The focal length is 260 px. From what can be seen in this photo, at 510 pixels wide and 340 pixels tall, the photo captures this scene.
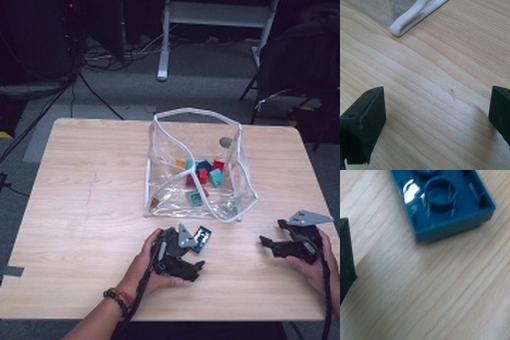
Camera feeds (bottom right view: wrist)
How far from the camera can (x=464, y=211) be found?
101 millimetres

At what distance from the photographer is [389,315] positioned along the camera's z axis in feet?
0.317

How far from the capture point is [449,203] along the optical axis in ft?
0.321

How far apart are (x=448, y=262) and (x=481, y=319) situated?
0.025 metres

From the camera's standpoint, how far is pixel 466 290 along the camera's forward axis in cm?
9.9

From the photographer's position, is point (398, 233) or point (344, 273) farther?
point (398, 233)

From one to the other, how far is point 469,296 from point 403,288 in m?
0.025

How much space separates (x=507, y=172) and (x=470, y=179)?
1.01 inches

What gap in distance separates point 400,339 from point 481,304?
3.2 cm

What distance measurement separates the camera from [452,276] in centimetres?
10.1

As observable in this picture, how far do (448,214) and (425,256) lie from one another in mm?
19

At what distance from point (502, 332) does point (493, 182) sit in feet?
0.212

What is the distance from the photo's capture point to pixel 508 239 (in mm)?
106

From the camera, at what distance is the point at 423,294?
0.099 m

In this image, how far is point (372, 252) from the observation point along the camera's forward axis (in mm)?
106

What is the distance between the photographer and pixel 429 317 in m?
0.096

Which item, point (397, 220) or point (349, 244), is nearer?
point (349, 244)

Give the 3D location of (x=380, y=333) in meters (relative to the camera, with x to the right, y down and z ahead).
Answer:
(-0.015, 0.027, 0.094)

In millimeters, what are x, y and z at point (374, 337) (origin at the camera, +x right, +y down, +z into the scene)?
(-17, 28, 94)

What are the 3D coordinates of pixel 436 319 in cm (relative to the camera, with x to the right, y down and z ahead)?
(0.4, 2.3, 9.6)
